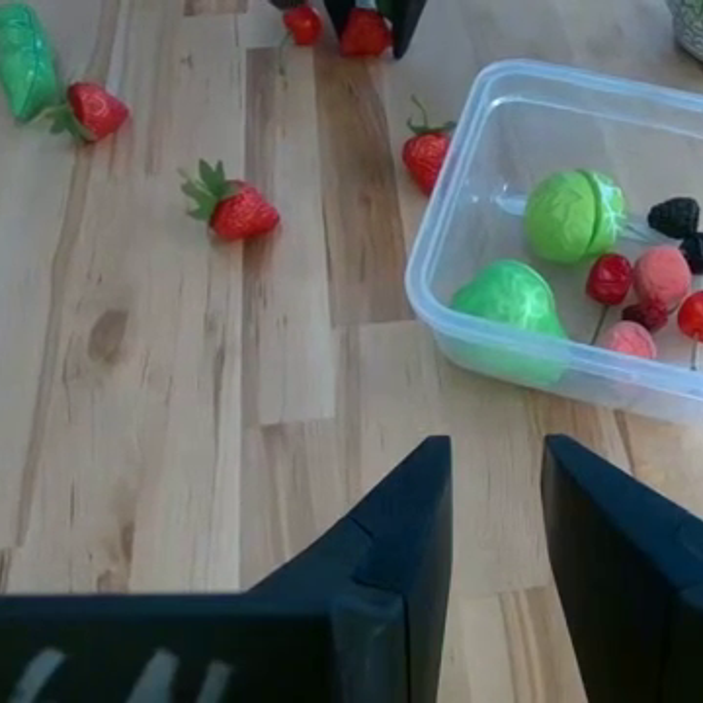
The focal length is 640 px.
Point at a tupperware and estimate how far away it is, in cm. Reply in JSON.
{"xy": [553, 118], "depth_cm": 36.3}
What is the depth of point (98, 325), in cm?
30.5
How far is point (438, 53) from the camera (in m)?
0.419
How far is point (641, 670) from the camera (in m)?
0.066
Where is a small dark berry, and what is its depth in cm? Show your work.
Location: (674, 215)
Opposite edges: (649, 217), (698, 217)
Apparent span = 698 - 649 = 49 px
Physical span ≈ 2.5 cm
Depth = focal length · physical span / apparent span = 640 · 2.5 / 49 = 32.7 cm
